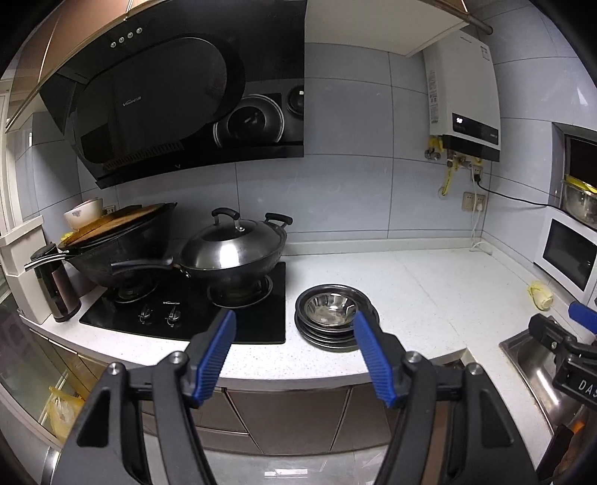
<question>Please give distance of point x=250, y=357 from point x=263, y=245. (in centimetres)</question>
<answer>26.6</answer>
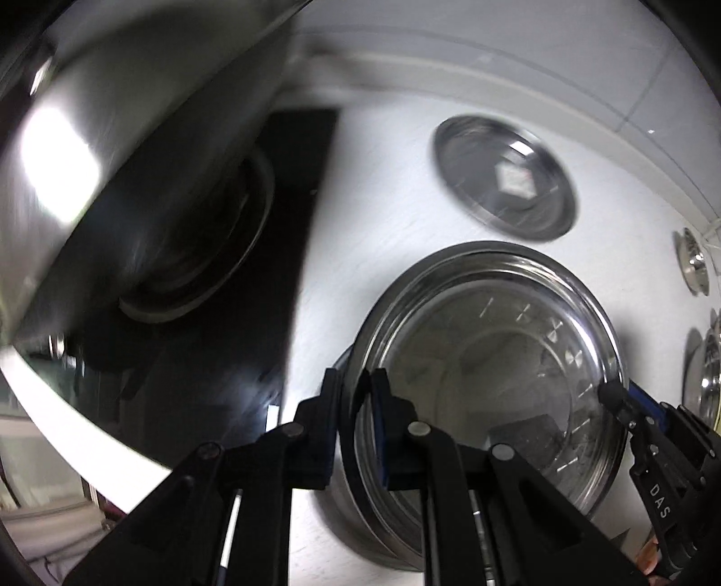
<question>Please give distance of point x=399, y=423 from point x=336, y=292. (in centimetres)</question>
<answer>13.2</answer>
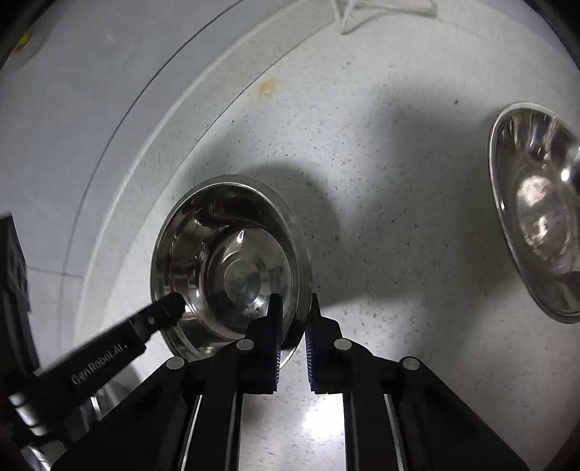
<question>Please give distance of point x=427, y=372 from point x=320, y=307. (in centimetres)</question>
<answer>7.6</answer>
